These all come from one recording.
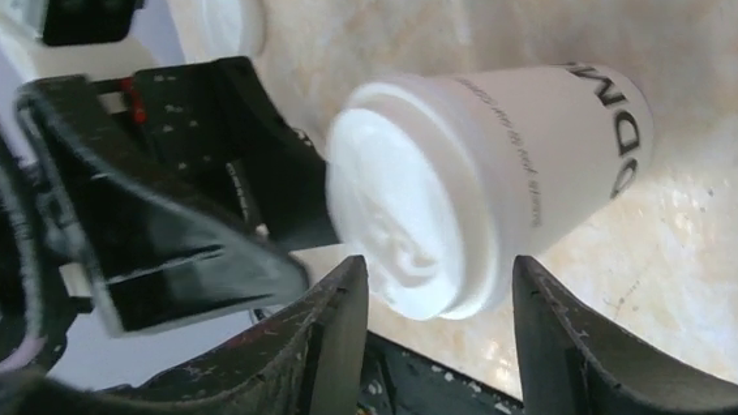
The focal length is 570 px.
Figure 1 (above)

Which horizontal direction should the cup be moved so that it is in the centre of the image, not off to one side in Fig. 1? Left
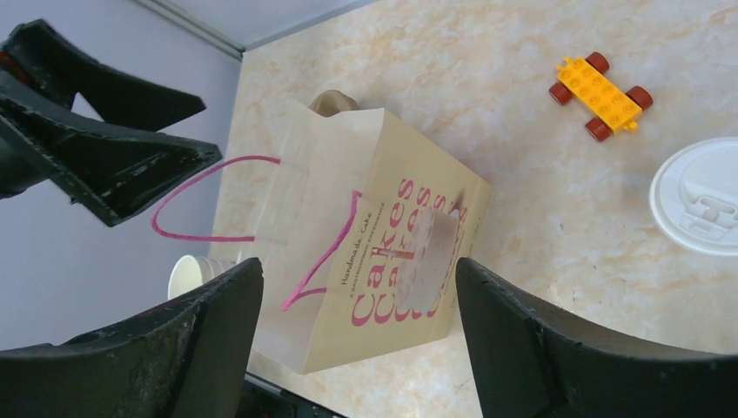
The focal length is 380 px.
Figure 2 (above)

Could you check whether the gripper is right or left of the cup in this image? Right
